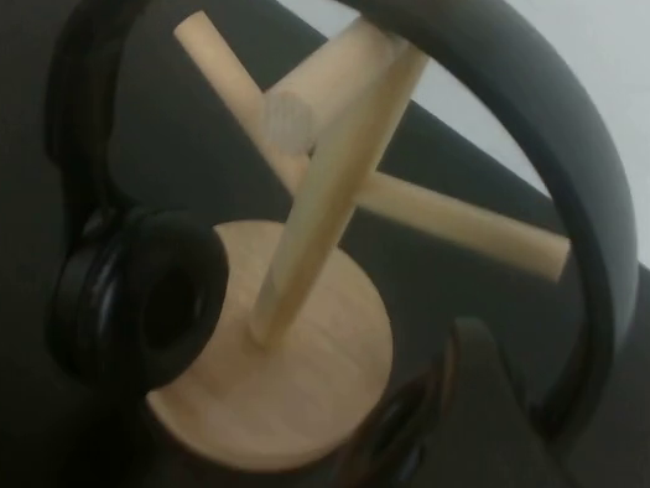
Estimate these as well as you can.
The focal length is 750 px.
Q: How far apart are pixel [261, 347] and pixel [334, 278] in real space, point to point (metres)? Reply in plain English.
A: The segment joining pixel [261, 347] and pixel [334, 278] has a length of 0.064 m.
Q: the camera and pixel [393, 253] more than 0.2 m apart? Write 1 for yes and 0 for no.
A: 1
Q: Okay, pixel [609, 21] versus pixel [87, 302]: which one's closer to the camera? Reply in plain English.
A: The nearer to the camera, of pixel [609, 21] and pixel [87, 302], is pixel [87, 302].
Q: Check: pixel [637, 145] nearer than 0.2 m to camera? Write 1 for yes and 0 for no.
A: 0
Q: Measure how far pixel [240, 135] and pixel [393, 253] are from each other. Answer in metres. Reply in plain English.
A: A string stretched from pixel [240, 135] to pixel [393, 253] would measure 0.121 m.
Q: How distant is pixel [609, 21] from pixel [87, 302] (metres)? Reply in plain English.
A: Straight-line distance, pixel [87, 302] to pixel [609, 21]: 0.330 m.
